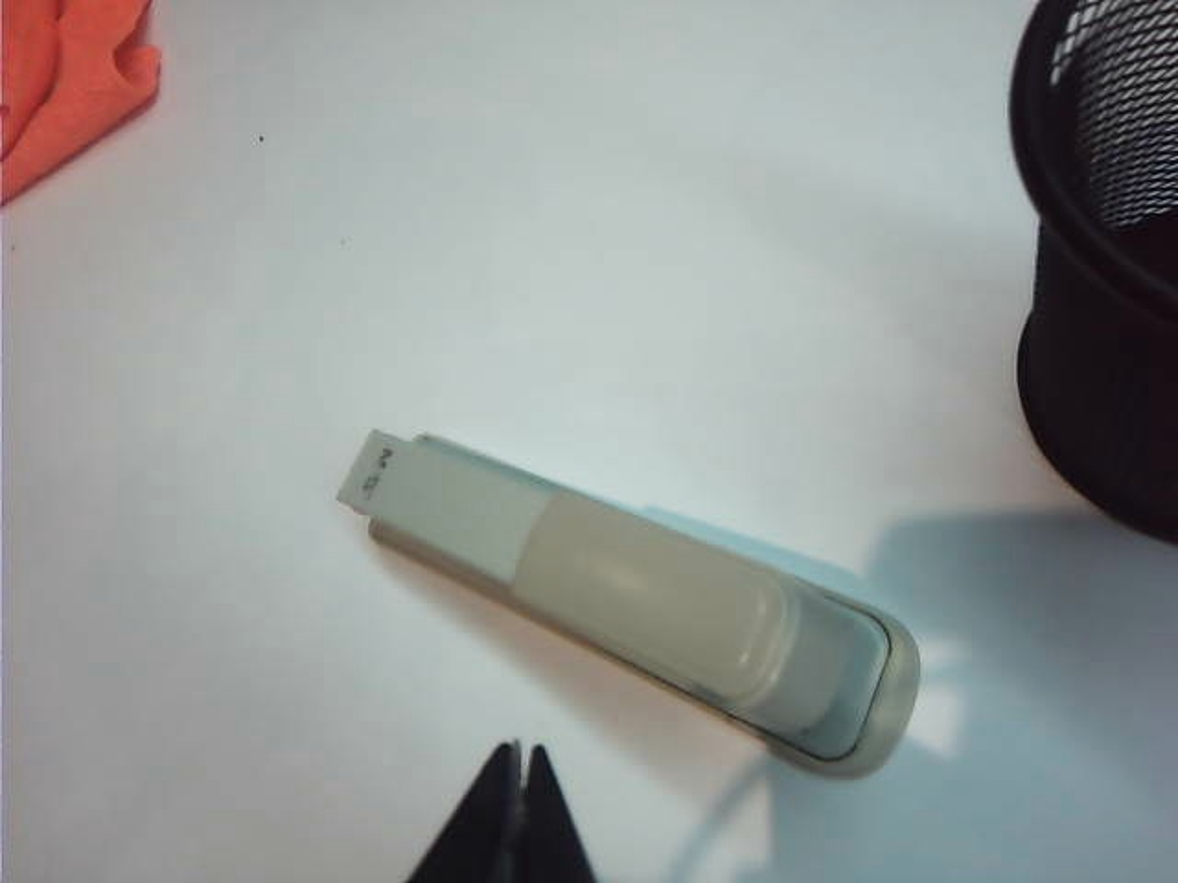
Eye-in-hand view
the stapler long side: 16.2 cm
